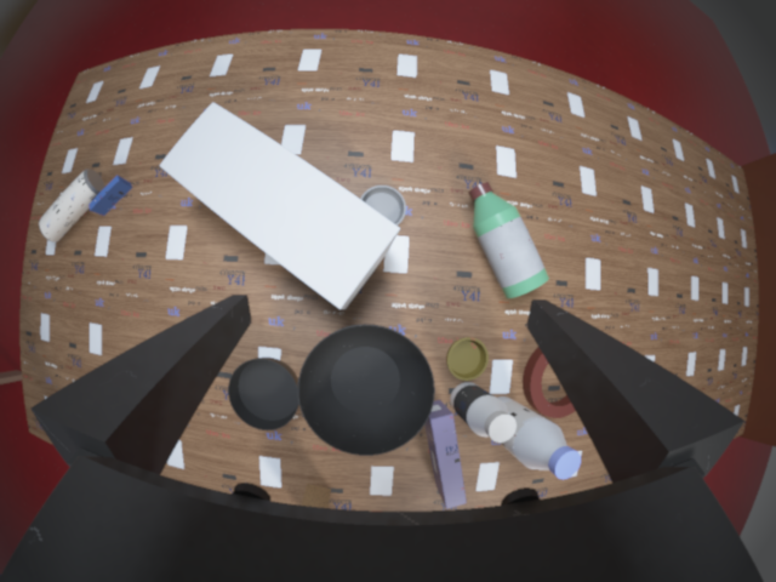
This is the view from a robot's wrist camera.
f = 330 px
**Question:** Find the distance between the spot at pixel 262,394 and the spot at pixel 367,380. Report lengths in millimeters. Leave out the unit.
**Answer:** 136

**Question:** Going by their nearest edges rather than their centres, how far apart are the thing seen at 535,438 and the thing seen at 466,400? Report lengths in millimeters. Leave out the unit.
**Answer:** 7

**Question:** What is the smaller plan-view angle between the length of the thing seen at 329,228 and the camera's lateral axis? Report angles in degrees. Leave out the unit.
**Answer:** 36

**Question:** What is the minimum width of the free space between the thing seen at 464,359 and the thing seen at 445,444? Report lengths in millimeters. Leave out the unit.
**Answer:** 36

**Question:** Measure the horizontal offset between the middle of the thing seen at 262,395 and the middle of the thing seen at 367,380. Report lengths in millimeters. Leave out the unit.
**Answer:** 124

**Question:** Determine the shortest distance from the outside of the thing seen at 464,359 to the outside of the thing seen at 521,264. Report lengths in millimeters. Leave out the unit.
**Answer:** 62

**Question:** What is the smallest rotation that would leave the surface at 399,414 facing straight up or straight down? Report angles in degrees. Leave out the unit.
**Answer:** 50

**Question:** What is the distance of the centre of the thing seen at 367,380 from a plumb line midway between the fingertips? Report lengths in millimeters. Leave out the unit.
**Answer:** 88

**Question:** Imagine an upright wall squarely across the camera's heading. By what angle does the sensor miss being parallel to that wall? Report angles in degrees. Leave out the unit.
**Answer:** 84

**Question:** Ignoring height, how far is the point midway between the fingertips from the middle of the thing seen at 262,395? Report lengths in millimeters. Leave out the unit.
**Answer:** 164

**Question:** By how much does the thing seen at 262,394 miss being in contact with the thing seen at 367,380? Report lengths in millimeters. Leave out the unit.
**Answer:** 12

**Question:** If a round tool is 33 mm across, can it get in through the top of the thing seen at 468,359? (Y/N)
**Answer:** Y

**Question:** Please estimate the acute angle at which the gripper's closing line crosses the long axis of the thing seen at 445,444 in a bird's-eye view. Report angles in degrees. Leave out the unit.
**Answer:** 78

